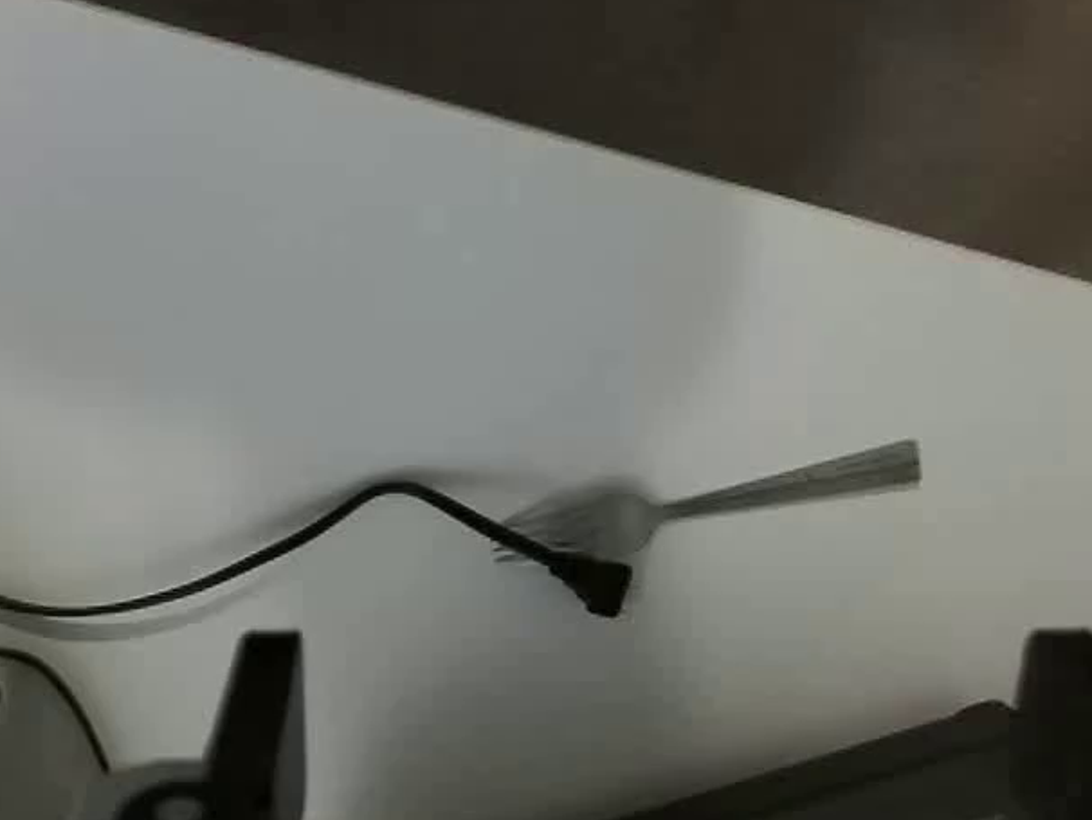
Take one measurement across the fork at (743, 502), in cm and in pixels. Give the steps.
Real size ≈ 18.9 cm
Opposite edges: (523, 534), (919, 477)
Apparent size = √((919 - 523)² + (534 - 477)²) = 400 px
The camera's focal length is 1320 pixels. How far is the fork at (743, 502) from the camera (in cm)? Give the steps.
Depth = focal length × real size / apparent size = 1320 × 18.9 / 400 = 62.4 cm
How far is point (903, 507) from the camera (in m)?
0.624
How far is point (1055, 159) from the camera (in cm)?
143.1
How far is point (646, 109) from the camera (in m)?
1.373
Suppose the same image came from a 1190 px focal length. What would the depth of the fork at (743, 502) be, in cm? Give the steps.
Depth = focal length × real size / apparent size = 1190 × 18.9 / 400 = 56.2 cm
